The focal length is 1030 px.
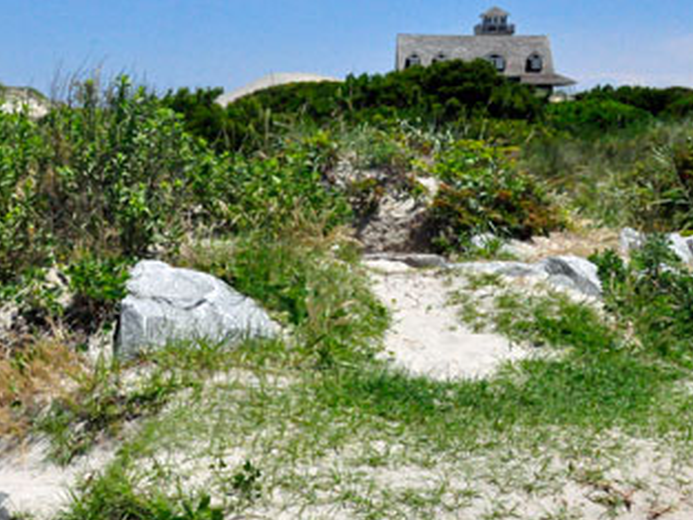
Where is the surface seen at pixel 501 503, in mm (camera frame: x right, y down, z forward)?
(713, 1114, 4763)

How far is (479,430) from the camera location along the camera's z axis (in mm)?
5518

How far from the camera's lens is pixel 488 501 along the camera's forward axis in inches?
189

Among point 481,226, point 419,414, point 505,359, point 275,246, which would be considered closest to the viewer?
point 419,414

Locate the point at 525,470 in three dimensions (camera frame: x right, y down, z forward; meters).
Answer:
(0.88, 1.03, 5.08)

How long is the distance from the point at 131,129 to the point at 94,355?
6.61ft

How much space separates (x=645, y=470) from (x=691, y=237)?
191 inches

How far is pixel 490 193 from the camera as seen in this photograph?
394 inches

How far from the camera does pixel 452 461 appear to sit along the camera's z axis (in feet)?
16.9

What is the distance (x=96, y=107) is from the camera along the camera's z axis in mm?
8129

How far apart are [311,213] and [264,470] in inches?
174

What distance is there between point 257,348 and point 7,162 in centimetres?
243

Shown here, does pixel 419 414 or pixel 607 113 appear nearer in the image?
pixel 419 414

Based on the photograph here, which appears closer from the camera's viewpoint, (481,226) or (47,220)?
(47,220)

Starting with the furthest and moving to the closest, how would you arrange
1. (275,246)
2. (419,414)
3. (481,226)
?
(481,226)
(275,246)
(419,414)

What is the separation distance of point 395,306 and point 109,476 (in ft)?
10.9

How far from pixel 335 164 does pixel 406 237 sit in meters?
1.21

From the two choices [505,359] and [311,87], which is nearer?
[505,359]

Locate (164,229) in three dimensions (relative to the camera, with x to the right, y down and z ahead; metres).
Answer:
(-1.39, -0.24, 7.97)

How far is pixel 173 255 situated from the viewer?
26.0ft

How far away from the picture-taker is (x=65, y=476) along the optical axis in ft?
17.3

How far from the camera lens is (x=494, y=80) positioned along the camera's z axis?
1412cm

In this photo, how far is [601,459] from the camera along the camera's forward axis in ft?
17.1
